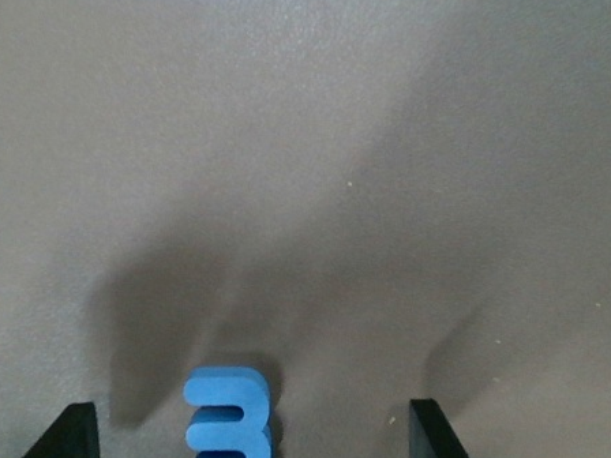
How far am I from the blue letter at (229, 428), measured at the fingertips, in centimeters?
The blue letter at (229, 428) is 1.5 centimeters away.
